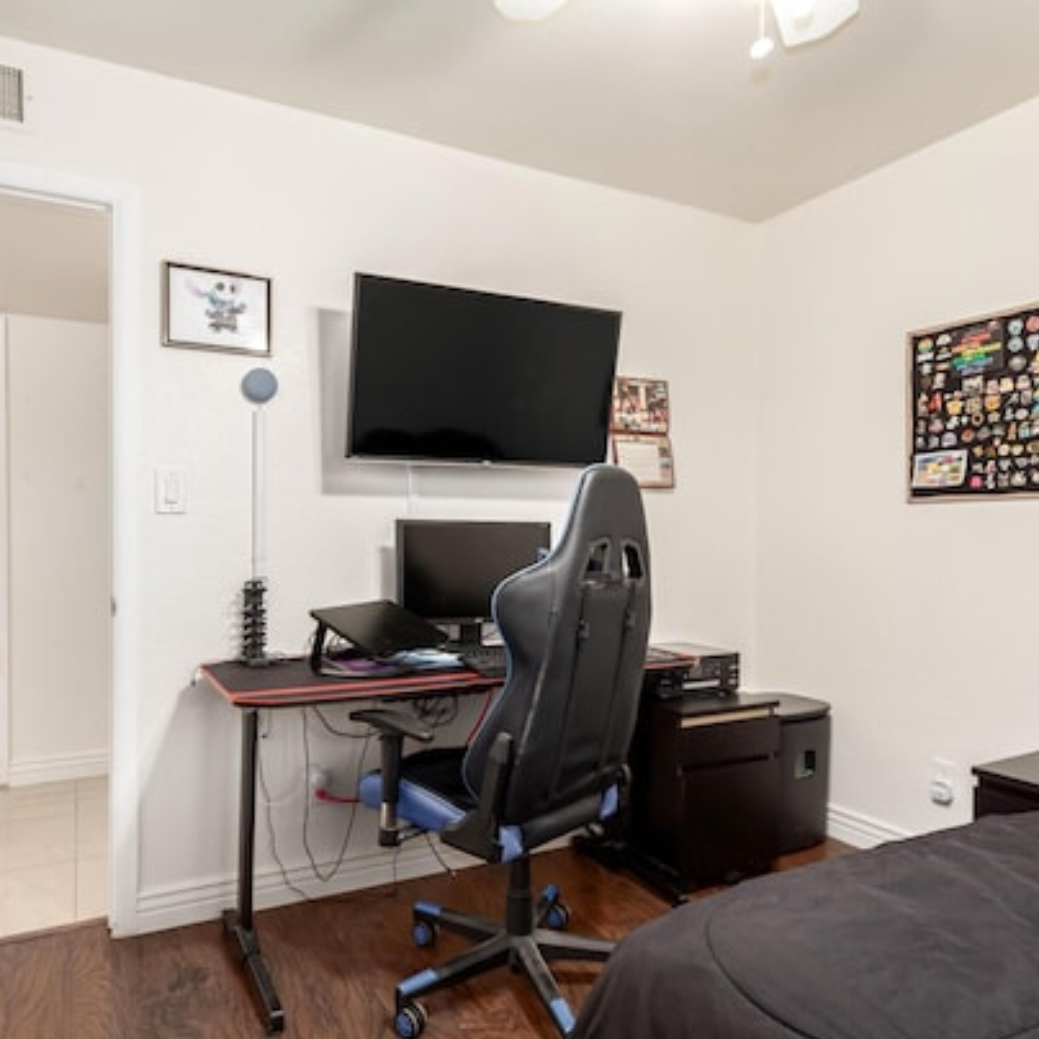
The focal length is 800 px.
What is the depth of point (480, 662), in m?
2.246
